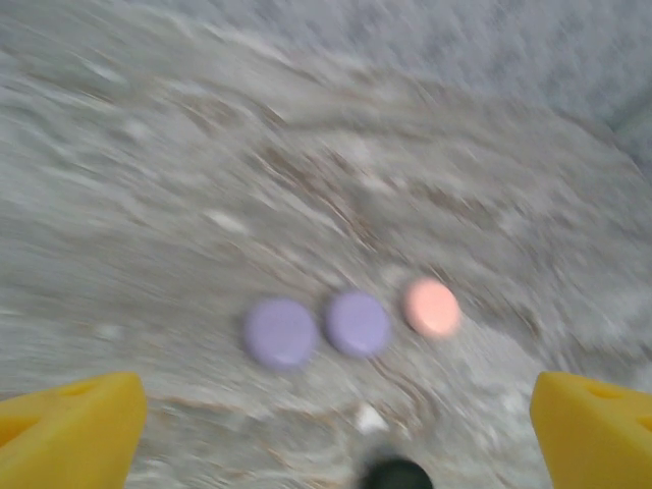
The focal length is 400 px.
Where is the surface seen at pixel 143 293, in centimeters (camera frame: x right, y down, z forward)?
(-12.4, 3.2, 26.3)

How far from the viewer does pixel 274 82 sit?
0.425 meters

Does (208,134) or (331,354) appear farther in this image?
(208,134)

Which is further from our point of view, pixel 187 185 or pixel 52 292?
pixel 187 185

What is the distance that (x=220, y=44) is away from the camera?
424 millimetres

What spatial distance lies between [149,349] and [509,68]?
610 millimetres

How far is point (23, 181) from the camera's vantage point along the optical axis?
271 millimetres

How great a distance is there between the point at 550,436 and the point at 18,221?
309 mm

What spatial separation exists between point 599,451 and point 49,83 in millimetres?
409

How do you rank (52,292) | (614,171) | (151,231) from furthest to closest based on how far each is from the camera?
1. (614,171)
2. (151,231)
3. (52,292)

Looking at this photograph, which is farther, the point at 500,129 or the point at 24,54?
the point at 500,129

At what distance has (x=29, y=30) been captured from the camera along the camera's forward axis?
0.340 m

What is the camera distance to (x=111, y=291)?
0.256 meters

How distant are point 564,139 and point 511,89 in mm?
113

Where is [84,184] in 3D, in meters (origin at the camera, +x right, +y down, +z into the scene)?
(-0.178, -0.044, 0.286)

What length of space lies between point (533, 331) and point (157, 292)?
1.082 feet

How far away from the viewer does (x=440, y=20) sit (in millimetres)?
503

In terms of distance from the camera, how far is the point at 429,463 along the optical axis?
10.82 inches

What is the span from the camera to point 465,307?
0.360 m

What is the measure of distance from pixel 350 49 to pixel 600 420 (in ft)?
1.734

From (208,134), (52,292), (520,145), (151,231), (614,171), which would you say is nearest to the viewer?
(52,292)

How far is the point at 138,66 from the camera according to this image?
36.4 centimetres

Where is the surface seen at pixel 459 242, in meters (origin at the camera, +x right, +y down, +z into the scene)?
(0.129, -0.002, 0.401)
